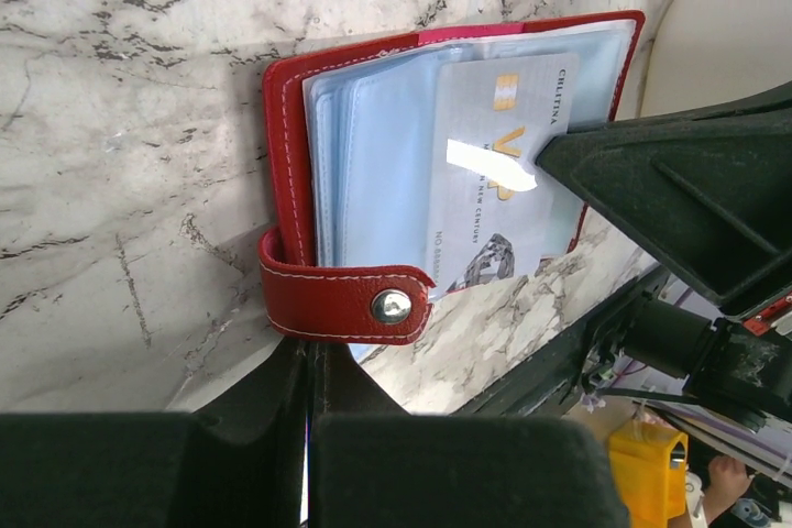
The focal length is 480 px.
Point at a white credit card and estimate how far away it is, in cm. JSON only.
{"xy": [505, 96], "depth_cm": 15.5}
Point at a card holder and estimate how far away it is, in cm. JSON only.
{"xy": [323, 301], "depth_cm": 11.6}
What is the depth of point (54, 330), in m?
0.10
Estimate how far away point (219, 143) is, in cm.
11.3
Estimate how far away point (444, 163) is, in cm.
15.7
